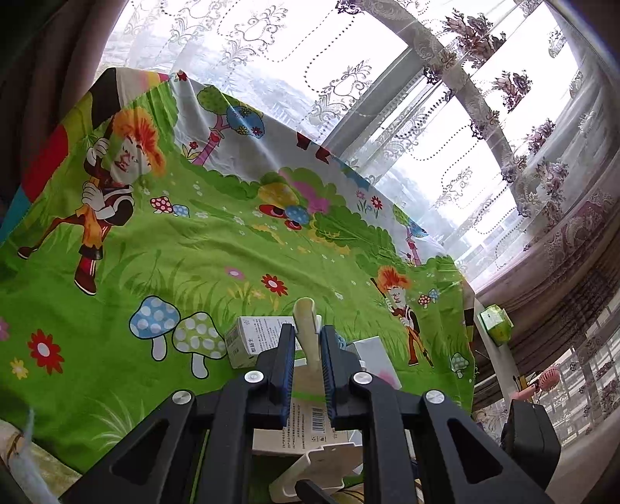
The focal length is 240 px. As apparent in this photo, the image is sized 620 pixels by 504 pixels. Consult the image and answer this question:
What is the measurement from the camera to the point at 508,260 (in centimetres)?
81.8

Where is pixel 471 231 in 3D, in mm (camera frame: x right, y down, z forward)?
(632, -139, 749)

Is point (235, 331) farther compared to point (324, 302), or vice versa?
point (324, 302)

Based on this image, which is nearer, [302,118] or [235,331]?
[235,331]

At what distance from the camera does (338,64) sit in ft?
1.228

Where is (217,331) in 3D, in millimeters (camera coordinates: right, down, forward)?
(-90, 65, 229)

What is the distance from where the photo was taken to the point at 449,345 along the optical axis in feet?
1.656

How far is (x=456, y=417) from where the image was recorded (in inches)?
1.95

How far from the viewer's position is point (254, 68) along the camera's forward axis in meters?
0.383

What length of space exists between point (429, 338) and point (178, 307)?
0.523m

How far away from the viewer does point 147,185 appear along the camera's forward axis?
0.872 ft

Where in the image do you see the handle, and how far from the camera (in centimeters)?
[306, 329], 12.8 centimeters

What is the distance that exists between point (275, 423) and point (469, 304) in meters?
0.640

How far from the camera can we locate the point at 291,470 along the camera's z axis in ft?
0.431

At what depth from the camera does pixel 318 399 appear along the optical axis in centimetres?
18.6

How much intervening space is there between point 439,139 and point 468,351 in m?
0.573

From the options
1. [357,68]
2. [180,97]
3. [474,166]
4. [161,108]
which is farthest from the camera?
[474,166]

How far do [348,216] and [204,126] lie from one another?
15.07 inches
